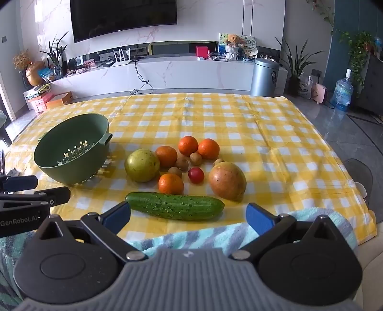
The reddish fruit @ (x=227, y=180) appears at a camera distance of 27.9 centimetres.
The direct distance between the point at (x=273, y=274) and the checked tablecloth @ (x=239, y=115) works out to 53.4 centimetres.
The point at (x=267, y=41) and the empty green colander @ (x=72, y=148) differ in depth, and the closer of them is the empty green colander @ (x=72, y=148).
Given the green fruit @ (x=142, y=165) and the checked tablecloth @ (x=239, y=115), the farther one from the lens is the checked tablecloth.
The cucumber @ (x=176, y=206) has a depth from the camera of 26.3 centimetres.
Between the point at (x=304, y=110) and the point at (x=90, y=160), the more distant from the lens is the point at (x=304, y=110).
Given the point at (x=273, y=274) and the point at (x=78, y=166), the farther one from the lens is the point at (x=78, y=166).
